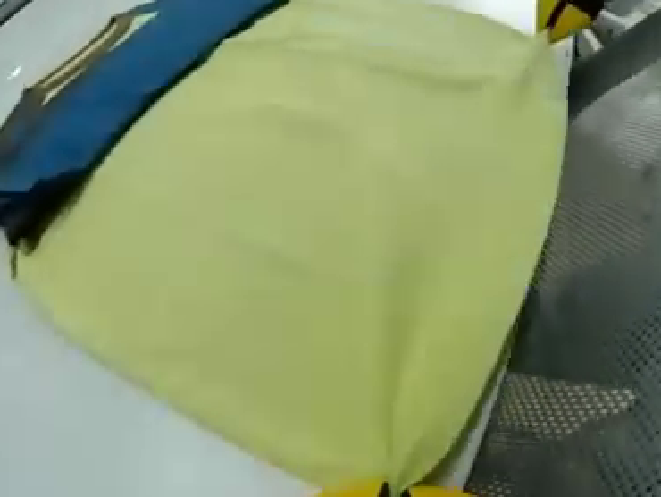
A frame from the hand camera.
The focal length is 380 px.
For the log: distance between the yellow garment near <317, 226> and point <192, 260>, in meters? Approx. 0.055 m.
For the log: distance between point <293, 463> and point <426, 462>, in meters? Approx. 0.045 m.
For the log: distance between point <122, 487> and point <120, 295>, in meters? Approx. 0.078 m.
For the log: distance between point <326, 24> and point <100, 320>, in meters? Approx. 0.247 m.
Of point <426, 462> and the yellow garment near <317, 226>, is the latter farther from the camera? Yes.
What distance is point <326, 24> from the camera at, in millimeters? Approx. 257 mm.
